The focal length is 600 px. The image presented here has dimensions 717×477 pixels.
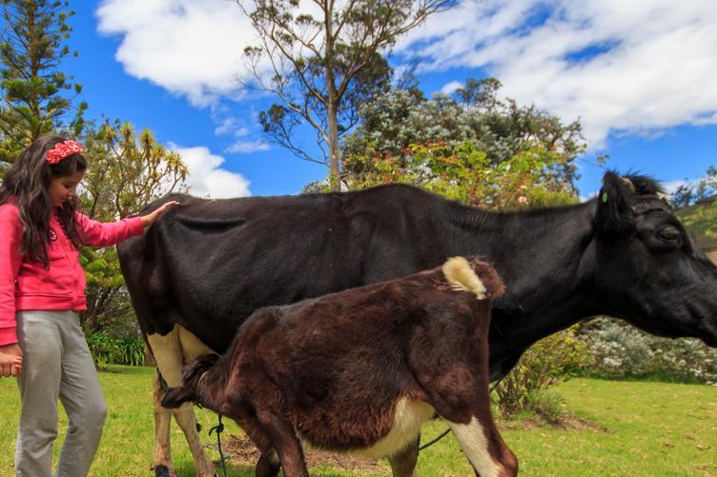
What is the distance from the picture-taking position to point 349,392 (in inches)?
134

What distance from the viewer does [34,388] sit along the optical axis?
3.50 m

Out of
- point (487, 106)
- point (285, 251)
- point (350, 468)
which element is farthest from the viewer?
point (487, 106)

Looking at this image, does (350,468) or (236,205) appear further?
(350,468)

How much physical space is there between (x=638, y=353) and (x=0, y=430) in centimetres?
2063

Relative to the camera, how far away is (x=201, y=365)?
414 cm

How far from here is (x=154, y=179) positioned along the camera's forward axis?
21.5m

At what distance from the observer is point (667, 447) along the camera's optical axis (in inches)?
366

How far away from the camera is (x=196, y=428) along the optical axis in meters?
5.05

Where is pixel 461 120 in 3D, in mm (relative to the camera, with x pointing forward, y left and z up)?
(32073, -5067, 5936)

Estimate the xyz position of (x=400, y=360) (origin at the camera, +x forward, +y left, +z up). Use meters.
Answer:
(3.35, -0.22, -0.68)

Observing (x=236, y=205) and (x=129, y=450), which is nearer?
(x=236, y=205)

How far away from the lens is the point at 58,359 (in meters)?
3.63

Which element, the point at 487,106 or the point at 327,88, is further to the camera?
the point at 487,106

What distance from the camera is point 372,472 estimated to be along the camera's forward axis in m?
5.90

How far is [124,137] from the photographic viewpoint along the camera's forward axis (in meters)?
21.0

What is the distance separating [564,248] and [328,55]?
2397 cm

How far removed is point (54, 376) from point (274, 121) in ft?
94.3

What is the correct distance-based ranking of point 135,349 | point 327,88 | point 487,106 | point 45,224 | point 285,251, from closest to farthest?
point 45,224 < point 285,251 < point 135,349 < point 327,88 < point 487,106

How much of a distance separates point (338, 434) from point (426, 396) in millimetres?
575

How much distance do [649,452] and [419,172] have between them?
21.3ft

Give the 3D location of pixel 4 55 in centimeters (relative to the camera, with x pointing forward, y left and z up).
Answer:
(1843, 1144, 594)

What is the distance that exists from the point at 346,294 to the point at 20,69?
763 inches
